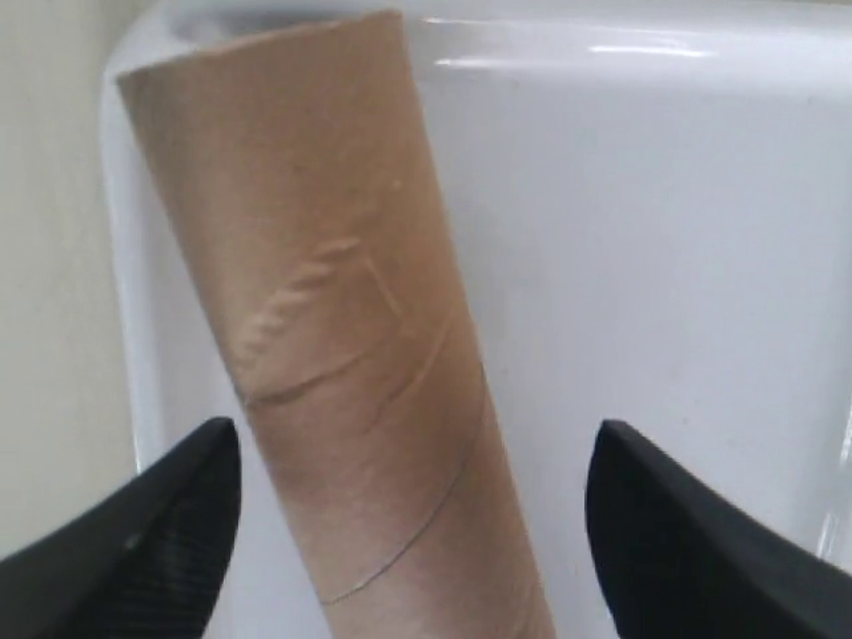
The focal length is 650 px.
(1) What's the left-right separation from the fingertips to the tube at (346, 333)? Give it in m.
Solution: left by 0.012 meters
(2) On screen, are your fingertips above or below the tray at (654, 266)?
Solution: below
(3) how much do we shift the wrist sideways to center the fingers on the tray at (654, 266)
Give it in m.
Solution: right by 0.061 meters
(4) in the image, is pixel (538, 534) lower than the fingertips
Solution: yes
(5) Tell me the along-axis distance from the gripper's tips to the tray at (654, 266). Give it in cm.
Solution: 6.0 centimeters
